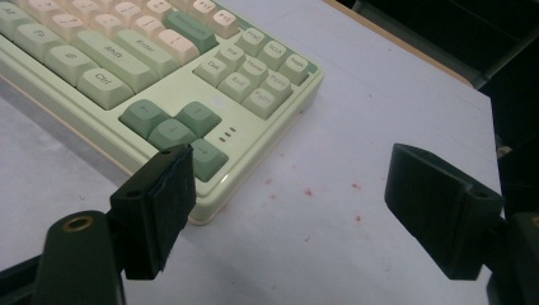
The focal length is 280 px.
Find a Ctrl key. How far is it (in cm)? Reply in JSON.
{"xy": [99, 85], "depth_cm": 14.2}
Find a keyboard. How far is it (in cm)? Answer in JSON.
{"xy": [158, 74], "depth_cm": 16.5}
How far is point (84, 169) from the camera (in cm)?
14.2
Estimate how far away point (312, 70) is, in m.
0.217
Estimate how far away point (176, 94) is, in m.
0.162
